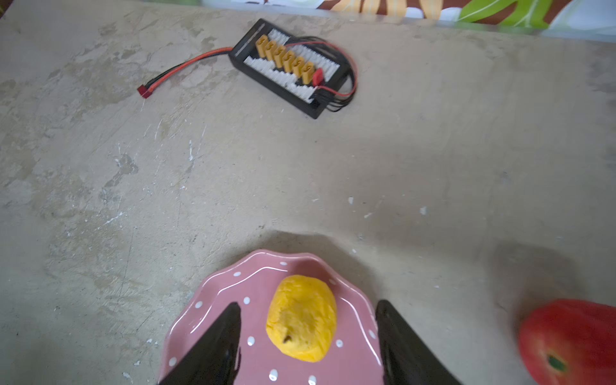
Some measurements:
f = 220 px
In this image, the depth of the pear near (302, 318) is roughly 14.6 centimetres.
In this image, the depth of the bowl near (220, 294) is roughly 20.2 centimetres.
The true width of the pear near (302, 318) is 5.1 centimetres.
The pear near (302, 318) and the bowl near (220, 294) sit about 9.6 centimetres from each other.
